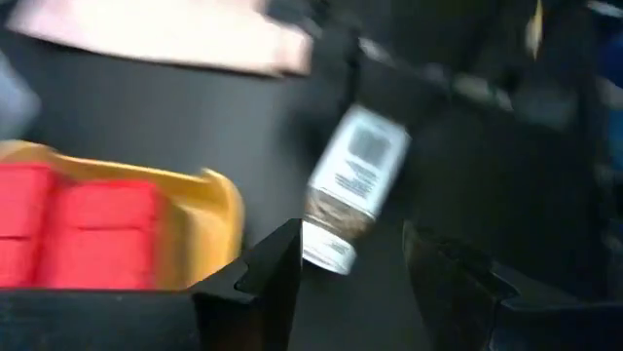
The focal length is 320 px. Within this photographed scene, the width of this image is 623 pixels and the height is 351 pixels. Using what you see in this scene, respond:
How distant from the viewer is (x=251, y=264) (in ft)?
0.23

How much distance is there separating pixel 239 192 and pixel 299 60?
13.6cm

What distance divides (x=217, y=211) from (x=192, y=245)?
3.2 cm

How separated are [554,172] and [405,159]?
0.476ft

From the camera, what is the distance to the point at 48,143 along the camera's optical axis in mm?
252

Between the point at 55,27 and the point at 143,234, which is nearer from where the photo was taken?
the point at 143,234

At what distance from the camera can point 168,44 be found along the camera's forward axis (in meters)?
0.29

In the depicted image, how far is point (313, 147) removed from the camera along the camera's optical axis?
0.901 feet

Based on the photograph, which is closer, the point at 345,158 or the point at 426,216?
the point at 345,158

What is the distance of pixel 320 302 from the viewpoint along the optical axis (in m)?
0.24

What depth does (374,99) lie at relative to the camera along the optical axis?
0.30 meters

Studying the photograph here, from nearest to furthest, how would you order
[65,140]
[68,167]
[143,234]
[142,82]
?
[143,234] < [68,167] < [65,140] < [142,82]

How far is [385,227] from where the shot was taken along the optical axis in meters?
0.26

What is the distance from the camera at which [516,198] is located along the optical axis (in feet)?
0.92

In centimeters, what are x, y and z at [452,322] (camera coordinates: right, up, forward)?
(3.2, -3.3, 7.2)

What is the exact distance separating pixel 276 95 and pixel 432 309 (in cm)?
24.3

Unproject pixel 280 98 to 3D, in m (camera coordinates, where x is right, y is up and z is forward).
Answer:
(-0.030, 0.073, 0.286)

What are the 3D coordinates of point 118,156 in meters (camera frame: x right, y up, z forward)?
(-0.160, 0.018, 0.255)

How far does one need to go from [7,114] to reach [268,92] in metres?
0.19

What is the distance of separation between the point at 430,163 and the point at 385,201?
5.7 centimetres

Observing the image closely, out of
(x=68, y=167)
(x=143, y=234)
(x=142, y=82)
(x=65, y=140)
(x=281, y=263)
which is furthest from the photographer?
(x=142, y=82)

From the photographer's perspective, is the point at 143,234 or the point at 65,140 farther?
the point at 65,140

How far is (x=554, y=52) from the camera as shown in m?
0.34
